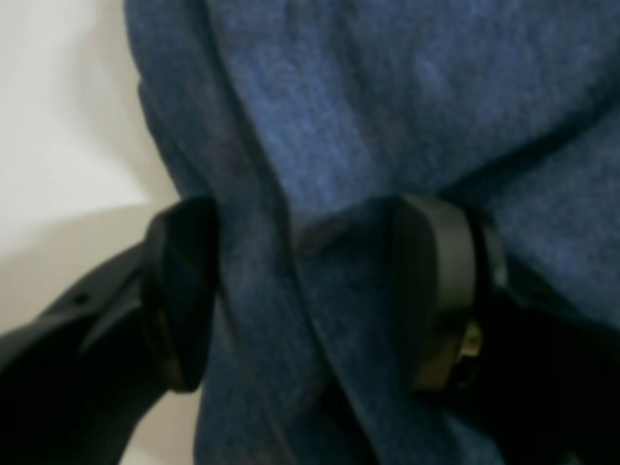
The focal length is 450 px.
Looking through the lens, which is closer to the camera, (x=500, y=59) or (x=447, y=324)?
(x=447, y=324)

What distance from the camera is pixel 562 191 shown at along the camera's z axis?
10.1cm

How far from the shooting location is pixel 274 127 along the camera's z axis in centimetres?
9.6

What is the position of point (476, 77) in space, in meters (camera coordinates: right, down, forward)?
(0.040, -0.037, 0.111)

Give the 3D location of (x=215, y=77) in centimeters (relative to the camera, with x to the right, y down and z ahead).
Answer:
(-2.1, -3.4, 10.1)

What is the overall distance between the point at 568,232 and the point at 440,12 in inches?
2.36

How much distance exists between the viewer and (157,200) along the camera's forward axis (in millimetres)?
141

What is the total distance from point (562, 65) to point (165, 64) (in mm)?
94

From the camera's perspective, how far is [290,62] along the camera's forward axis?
98 mm

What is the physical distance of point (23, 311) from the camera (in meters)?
0.151

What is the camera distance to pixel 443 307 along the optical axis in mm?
78

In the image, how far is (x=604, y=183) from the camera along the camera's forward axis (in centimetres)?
10.0

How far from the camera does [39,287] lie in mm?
150

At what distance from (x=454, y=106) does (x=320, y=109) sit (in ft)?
0.109

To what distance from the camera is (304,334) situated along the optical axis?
4.05 inches

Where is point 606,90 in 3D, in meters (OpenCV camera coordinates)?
(0.071, -0.034, 0.109)

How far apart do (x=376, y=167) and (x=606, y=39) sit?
0.213 feet

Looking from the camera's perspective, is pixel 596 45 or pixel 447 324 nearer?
pixel 447 324

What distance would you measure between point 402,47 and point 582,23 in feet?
0.143

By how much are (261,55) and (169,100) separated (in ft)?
0.079
